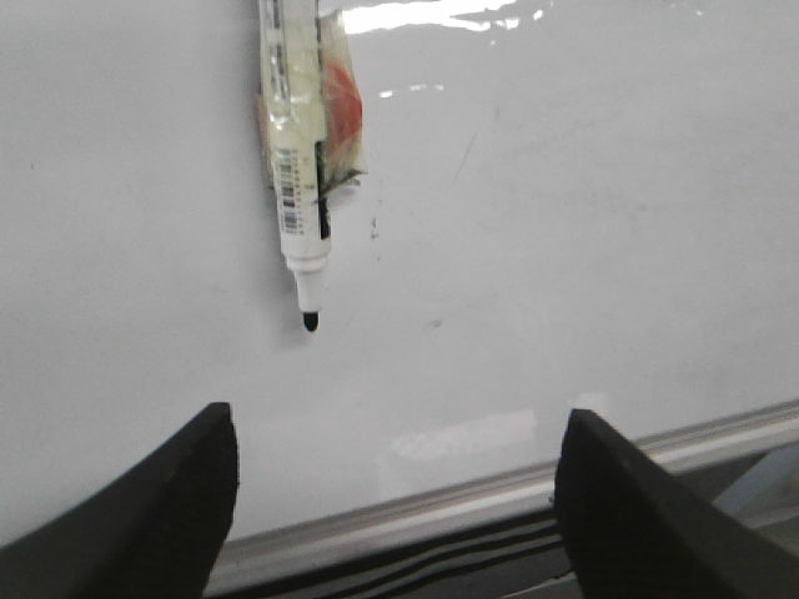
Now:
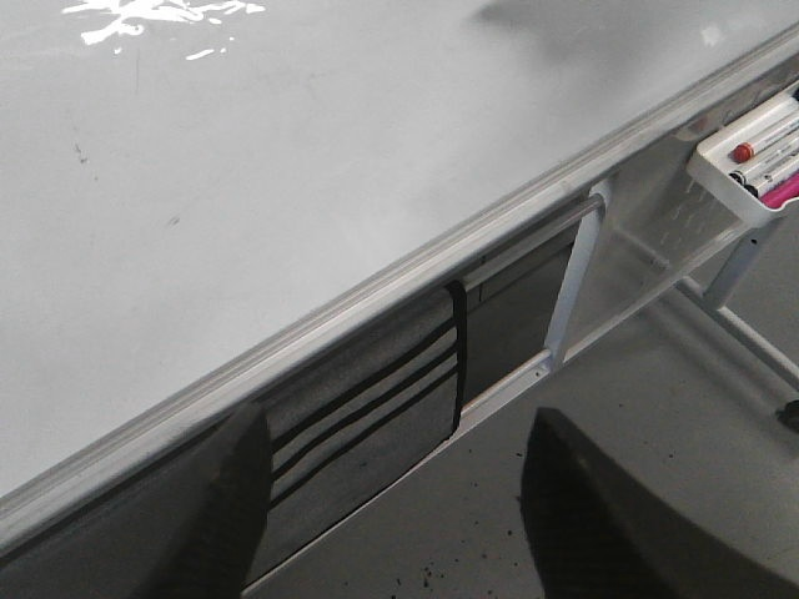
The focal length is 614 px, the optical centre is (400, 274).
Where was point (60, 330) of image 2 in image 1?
[280, 403]
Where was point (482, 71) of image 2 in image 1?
out of view
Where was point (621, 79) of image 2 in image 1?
out of view
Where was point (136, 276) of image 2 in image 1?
[374, 369]
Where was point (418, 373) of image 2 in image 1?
hidden
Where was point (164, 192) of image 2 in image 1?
[437, 290]
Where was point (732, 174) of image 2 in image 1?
out of view
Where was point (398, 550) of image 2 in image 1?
out of view
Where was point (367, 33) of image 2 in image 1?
[723, 173]
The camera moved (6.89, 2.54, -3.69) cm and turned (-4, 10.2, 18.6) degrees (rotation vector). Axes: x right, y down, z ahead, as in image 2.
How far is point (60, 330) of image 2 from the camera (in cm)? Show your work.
Match in image 1: (280, 403)
Lens distortion: small
Without the rotation = (280, 403) rotated by (4, -10.2, -18.6) degrees = (209, 415)
Disparity in x = 209 − 60 = 149 px
Pixels from centre = 209 − 400 = -191 px
Depth = (focal length × move right − pixels from centre × move ahead) / disparity = (614 × 6.89 − (-191) × (-3.69)) / 149 = (4230.46 − 704.79) / 149 = 3525.67 / 149 = 23.7 cm
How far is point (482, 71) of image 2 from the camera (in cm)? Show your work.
Match in image 1: out of view, so can't triangulate
Depth ≈ 29.8 cm
